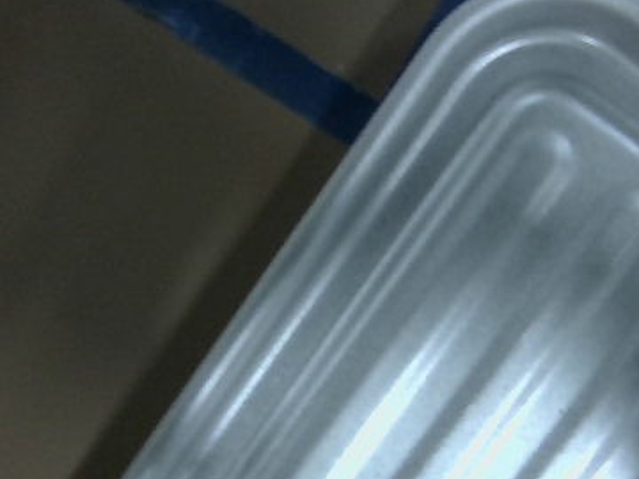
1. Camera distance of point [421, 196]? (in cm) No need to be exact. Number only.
16
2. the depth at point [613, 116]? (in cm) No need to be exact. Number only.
16
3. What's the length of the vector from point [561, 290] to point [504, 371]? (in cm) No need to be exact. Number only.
2
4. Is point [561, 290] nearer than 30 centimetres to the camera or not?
Yes
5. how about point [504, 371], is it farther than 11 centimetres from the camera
Yes
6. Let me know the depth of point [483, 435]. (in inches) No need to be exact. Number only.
7
